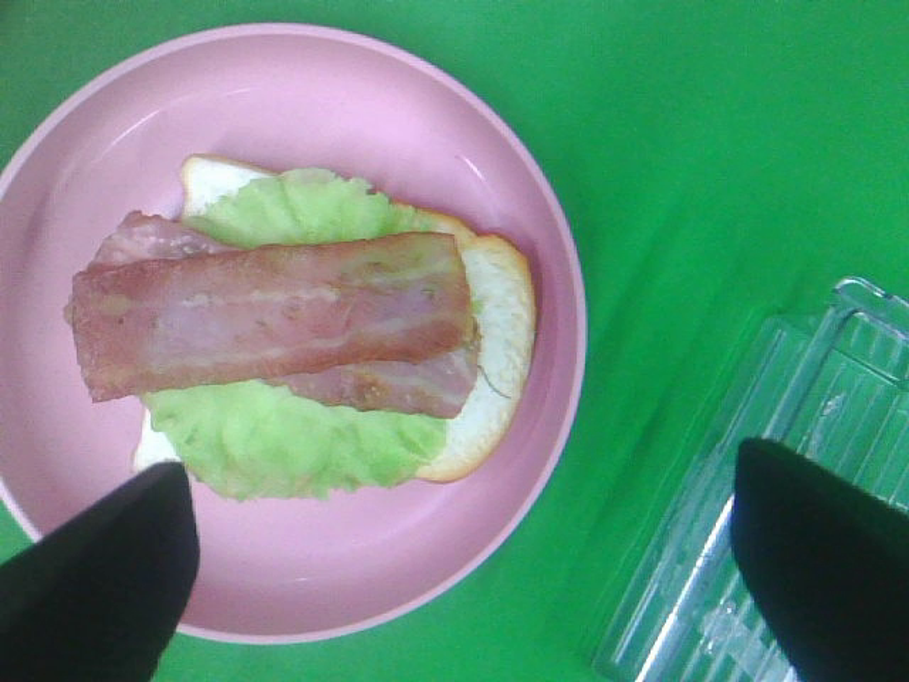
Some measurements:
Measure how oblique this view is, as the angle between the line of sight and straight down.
14°
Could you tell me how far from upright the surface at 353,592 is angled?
31°
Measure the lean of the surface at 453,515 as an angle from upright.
38°
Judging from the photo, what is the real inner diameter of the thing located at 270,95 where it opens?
198mm
